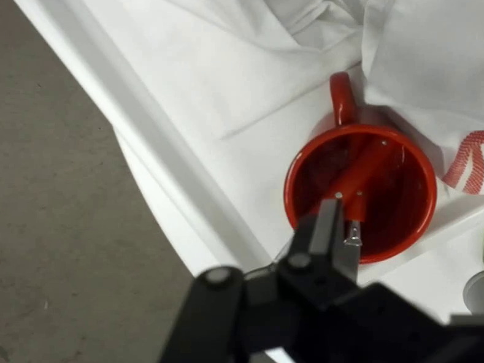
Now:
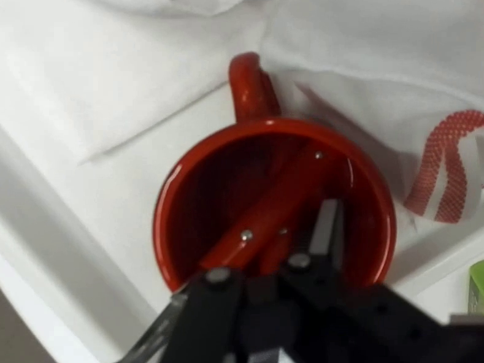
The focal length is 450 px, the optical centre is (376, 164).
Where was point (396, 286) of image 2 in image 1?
[429, 236]
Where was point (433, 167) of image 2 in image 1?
[463, 160]
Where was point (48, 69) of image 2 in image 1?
[198, 73]
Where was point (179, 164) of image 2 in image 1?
[300, 152]
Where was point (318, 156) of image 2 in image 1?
[383, 143]
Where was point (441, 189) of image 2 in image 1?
[468, 173]
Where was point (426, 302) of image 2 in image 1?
[452, 248]
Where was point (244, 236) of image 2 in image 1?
[337, 195]
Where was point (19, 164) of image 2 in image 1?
[173, 137]
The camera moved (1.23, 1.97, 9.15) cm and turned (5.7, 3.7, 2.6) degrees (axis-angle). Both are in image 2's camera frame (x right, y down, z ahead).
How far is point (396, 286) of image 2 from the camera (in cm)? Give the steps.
In image 1: (429, 236)
Lens distortion: small
Corrected for the turn = (429, 236) rotated by (-5.7, -3.7, -2.6) degrees = (405, 280)
Parallax in x = 405 - 396 = 9 px, too small to triangulate
Depth by eye ≈ 23.9 cm
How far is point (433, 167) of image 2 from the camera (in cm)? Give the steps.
In image 1: (463, 160)
Lens distortion: small
Corrected for the turn = (463, 160) rotated by (-5.7, -3.7, -2.6) degrees = (434, 201)
Parallax in y = 201 - 167 = 34 px
Pixels from centre = 201 - 164 = 37 px
Depth = (focal length · move down - pixels from centre · move ahead) / parallax = (450 · 1.97 - 37 · 9.15) / 34 = (886.5 - 338.55) / 34 = 547.95 / 34 = 16.1 cm
